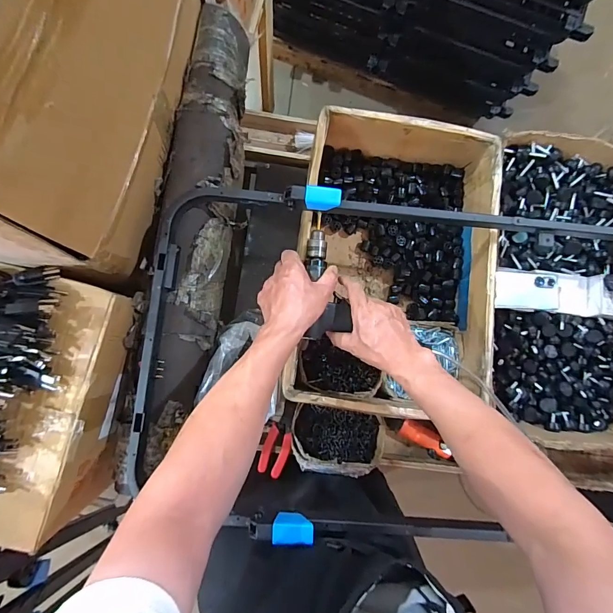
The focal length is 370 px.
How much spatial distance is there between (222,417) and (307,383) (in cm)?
28.6

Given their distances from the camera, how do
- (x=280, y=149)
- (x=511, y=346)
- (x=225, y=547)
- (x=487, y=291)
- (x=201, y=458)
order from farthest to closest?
(x=280, y=149) → (x=511, y=346) → (x=487, y=291) → (x=225, y=547) → (x=201, y=458)

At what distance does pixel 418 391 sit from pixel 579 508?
191 millimetres

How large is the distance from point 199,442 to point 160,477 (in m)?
0.048

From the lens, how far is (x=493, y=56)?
3.936ft

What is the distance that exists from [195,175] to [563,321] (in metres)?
0.761

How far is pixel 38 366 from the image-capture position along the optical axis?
0.486 m

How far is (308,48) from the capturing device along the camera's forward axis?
4.916 feet

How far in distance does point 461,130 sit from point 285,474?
0.738 m

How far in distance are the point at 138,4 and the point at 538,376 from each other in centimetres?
90.1

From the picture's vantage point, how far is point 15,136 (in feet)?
1.044

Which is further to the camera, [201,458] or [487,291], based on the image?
[487,291]

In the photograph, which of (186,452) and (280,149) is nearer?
(186,452)

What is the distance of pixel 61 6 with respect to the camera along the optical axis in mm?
319

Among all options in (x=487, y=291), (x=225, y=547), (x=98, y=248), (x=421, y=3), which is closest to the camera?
(x=98, y=248)

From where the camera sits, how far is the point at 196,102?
2.045ft

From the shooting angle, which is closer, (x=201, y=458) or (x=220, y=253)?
(x=201, y=458)

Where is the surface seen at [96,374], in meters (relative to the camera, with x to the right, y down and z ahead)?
(-0.287, 0.091, 0.517)

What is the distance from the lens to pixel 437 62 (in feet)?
4.378

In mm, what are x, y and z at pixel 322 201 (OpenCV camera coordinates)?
(25, -162, 560)

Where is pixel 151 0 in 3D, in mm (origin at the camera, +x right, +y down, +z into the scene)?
(-202, -400, 461)

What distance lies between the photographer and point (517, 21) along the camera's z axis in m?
1.066

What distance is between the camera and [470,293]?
71.1 cm
